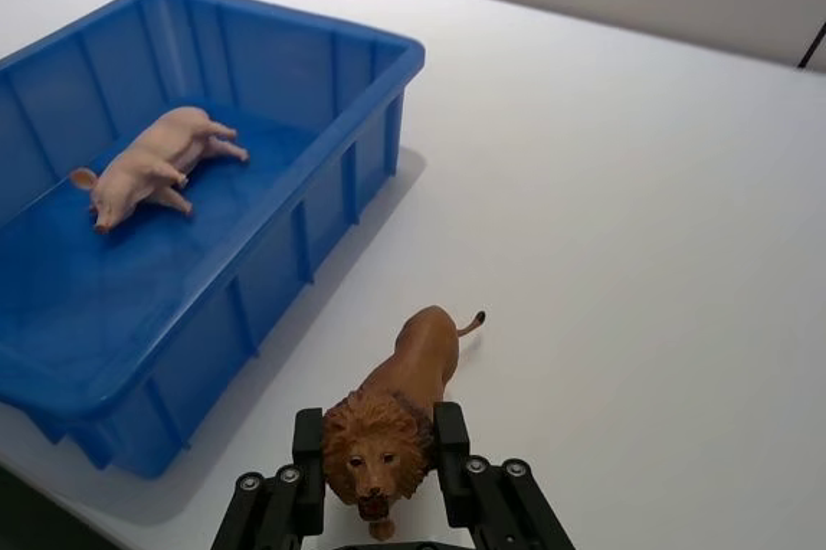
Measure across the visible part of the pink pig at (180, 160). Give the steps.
Real span ≈ 8.9 cm
Edges: (96, 214), (231, 129)
Span in pixels = √((231 - 96)² + (214 - 129)²) = 160 px
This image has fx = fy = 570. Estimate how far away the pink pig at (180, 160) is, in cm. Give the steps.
Distance from the camera = focal length × real span / span in pixels = 570 × 8.9 / 160 = 31.7 cm
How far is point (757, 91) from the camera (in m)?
0.398
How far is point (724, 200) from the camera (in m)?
0.317
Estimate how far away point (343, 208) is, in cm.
27.9
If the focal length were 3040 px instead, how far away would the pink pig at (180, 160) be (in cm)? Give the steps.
Distance from the camera = focal length × real span / span in pixels = 3040 × 8.9 / 160 = 169.1 cm
